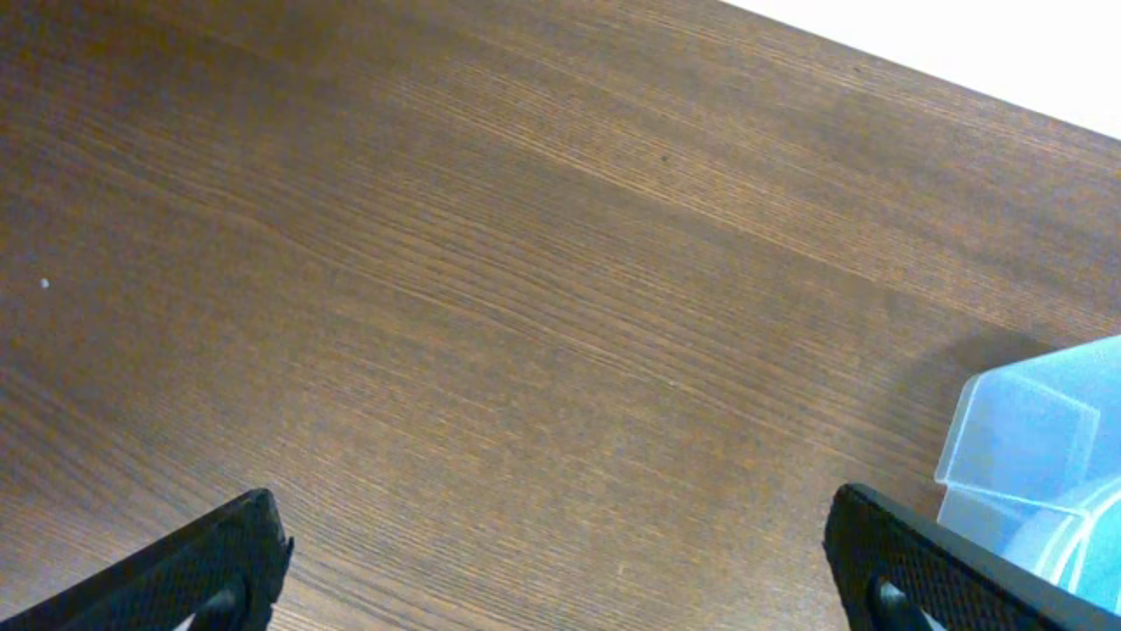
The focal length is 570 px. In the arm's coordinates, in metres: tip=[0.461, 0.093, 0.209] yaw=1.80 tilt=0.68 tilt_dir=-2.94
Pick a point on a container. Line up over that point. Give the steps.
Container: pixel (1029, 465)
Where the gripper would land: (549, 470)
Error right in the picture ~ 0.261 m
Error up in the picture ~ 0.006 m
Picture right, in the arm's axes = (cos(yaw), sin(yaw)) = (cos(1.80), sin(1.80)) = (-0.227, 0.974)
Picture up, in the arm's axes = (-sin(yaw), cos(yaw)) = (-0.974, -0.227)
Move = error right * picture right + error up * picture up = 0.261 * (-0.227, 0.974) + 0.006 * (-0.974, -0.227) = (-0.065, 0.253) m
Goal = tip + move = (0.461, 0.093) + (-0.065, 0.253) = (0.396, 0.346) m
Length of the move = sqrt((-0.065)**2 + 0.253**2) = 0.261 m
Lined up before the move (within 0.02 m)? 0.261 >= 0.02, so no
